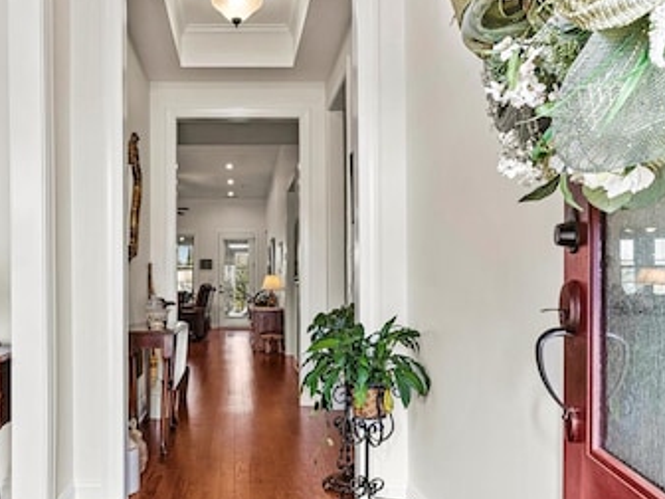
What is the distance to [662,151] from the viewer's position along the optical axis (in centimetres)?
77

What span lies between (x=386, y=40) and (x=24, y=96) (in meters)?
1.55

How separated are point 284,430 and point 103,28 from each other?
9.05 ft

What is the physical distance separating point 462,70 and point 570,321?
123 centimetres

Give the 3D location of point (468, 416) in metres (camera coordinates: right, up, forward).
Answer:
(0.44, -0.56, 2.14)

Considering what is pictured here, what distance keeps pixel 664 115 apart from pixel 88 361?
2.45 metres

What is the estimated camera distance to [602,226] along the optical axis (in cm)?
111

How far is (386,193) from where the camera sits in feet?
9.32

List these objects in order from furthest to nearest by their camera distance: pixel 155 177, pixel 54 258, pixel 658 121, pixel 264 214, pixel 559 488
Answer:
pixel 264 214, pixel 155 177, pixel 54 258, pixel 559 488, pixel 658 121

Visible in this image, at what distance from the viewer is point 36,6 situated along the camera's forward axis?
2279mm

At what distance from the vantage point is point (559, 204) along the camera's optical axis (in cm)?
154

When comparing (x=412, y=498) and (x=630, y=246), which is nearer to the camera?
(x=630, y=246)

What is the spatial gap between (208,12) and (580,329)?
4082mm

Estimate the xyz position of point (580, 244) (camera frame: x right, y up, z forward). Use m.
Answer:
(0.41, 0.01, 1.14)

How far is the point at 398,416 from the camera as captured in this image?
2.81 m

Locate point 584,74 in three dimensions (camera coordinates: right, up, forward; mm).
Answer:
(289, 203, 799)

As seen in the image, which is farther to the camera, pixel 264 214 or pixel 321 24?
pixel 264 214

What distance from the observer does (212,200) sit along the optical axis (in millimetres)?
14626

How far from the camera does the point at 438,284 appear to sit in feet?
7.98

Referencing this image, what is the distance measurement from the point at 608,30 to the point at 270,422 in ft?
13.2

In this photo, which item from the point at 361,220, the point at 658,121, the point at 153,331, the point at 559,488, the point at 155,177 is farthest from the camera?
the point at 155,177

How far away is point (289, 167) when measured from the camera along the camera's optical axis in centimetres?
889

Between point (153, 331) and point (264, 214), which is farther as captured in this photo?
point (264, 214)
